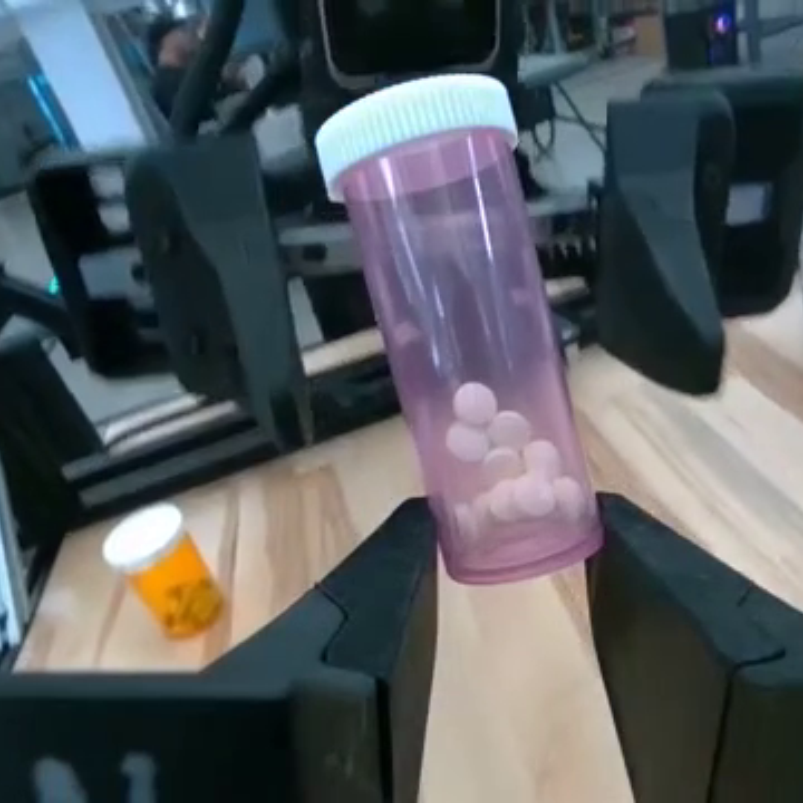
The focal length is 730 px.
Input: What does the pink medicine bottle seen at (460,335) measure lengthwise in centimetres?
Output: 6.4
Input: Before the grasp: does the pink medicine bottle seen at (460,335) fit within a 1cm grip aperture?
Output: No
